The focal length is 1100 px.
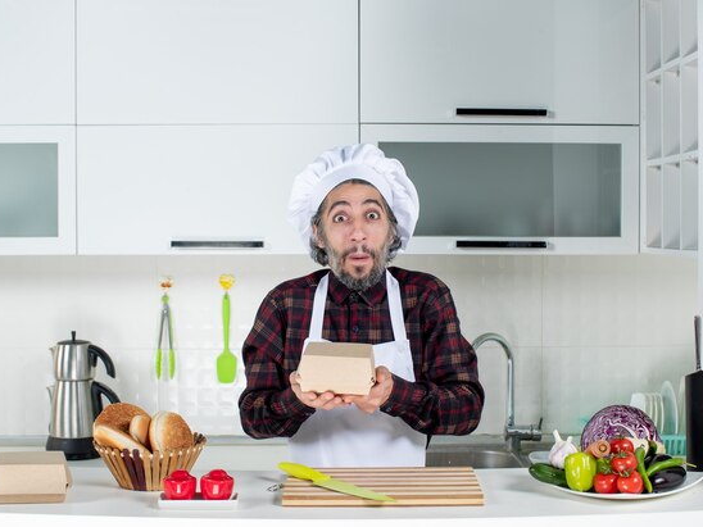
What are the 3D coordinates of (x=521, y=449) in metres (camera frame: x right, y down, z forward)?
(0.49, 0.54, 3.18)

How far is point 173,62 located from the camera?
288 centimetres

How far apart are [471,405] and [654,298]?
54.9 inches

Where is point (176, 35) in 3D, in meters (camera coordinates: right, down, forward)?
(-0.46, -0.59, 2.88)

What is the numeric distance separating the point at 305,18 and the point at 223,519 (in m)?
1.62

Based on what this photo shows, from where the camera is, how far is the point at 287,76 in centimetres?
288

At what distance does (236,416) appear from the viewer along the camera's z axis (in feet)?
10.8

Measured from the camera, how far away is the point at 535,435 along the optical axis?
3.22 m

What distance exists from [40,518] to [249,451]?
1476mm

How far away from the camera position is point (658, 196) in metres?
2.90

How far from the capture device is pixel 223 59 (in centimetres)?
288

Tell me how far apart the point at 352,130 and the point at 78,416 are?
109cm

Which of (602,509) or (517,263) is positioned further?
(517,263)

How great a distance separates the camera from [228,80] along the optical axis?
2879 millimetres

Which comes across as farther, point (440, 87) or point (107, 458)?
point (440, 87)

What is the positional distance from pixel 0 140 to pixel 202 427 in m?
1.02

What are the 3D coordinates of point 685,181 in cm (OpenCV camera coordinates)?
(80, -20, 264)

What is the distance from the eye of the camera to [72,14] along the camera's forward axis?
2869 millimetres

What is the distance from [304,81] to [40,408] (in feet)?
4.22

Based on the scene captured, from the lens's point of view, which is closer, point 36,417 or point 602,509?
point 602,509

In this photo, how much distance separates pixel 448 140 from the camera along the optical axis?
2897 mm
